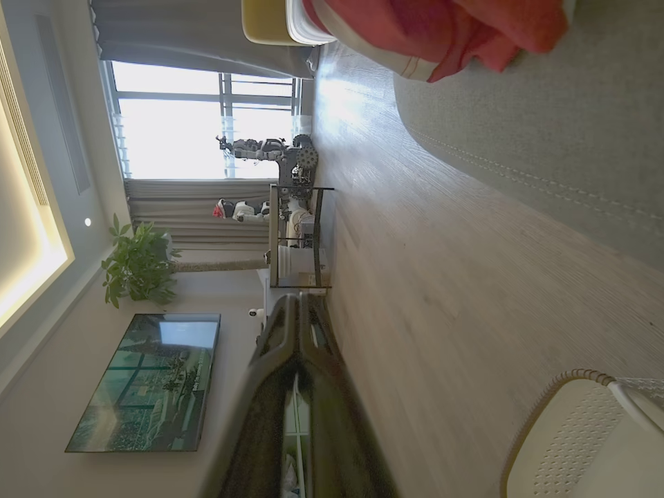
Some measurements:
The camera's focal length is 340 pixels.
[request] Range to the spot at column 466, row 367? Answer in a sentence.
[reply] From the viewpoint of this photo, the spot at column 466, row 367 is 0.88 m away.
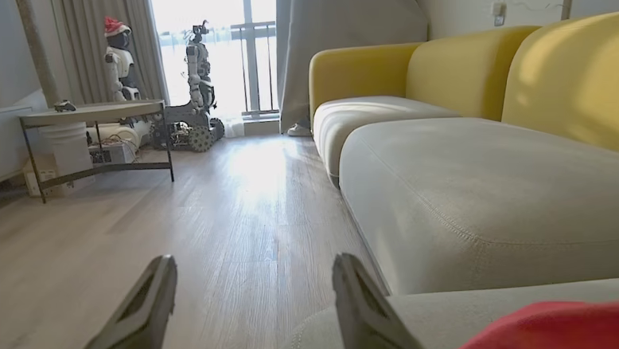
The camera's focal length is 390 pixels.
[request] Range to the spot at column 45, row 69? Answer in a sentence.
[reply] From the viewpoint of this photo, the spot at column 45, row 69 is 2.45 m away.
